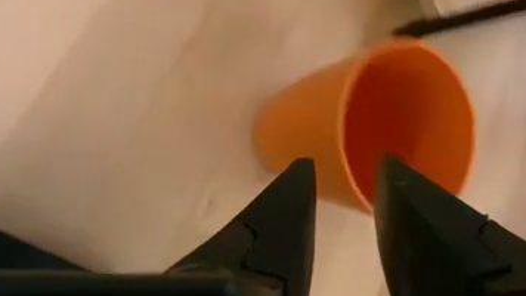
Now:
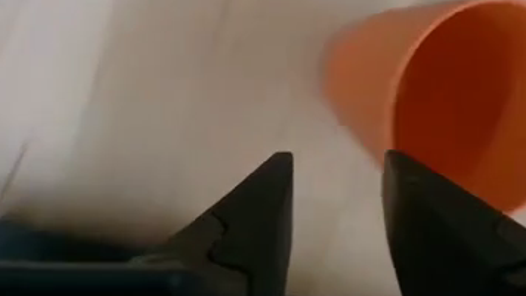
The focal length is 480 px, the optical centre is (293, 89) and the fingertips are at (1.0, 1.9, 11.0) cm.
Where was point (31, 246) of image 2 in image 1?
out of view
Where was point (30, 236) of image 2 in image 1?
out of view
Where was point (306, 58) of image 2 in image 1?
[240, 124]
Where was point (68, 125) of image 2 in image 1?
[6, 118]
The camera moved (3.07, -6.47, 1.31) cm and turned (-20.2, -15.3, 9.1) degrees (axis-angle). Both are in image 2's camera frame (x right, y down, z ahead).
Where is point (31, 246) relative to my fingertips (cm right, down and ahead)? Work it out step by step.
Match in image 1: out of view, so can't triangulate
Depth by eye ≈ 19.7 cm
Right of the camera ≈ -10.9 cm
Down from the camera ≈ 6.5 cm
From the fingertips = (right, down, depth) − fingertips = (-10.9, 6.5, 19.7) − (1.0, 1.9, 11.0) = (-11.9, 4.6, 8.7) cm
If I closed now, would that point be between the fingertips? no
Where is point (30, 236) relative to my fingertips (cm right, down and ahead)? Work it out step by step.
Match in image 1: out of view, so can't triangulate
Depth by eye ≈ 19.9 cm
Right of the camera = (x − centre x) × depth ÷ focal length = (30 − 293) × 19.9 ÷ 480 = -10.9 cm
Down from the camera = (y − centre y) × depth ÷ focal length = (236 − 89) × 19.9 ÷ 480 = 6.1 cm
From the fingertips = (right, down, depth) − fingertips = (-10.9, 6.1, 19.9) − (1.0, 1.9, 11.0) = (-11.9, 4.2, 8.9) cm
If I closed now, would that point be between the fingertips? no
